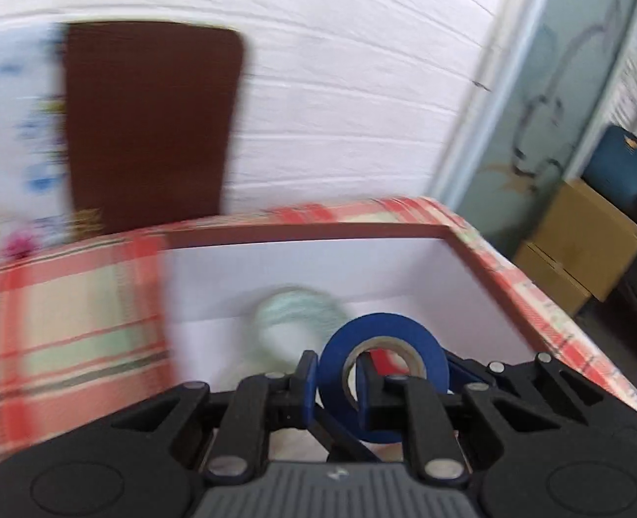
**Question:** Which is the more distant of pixel (95, 296) and pixel (543, 422)?
**Answer:** Pixel (95, 296).

**Question:** Kindly provide the distance between pixel (89, 258) and pixel (213, 219). Give it in metres. A rough figure will do.
**Answer:** 0.16m.

**Question:** Compute the depth of pixel (608, 111) in camera coordinates. Give it in metres. A rough figure will do.
**Answer:** 1.07m.

**Question:** Pixel (42, 319) is how far from the camera? Give it in metres. A rough figure will do.
**Answer:** 0.27m.

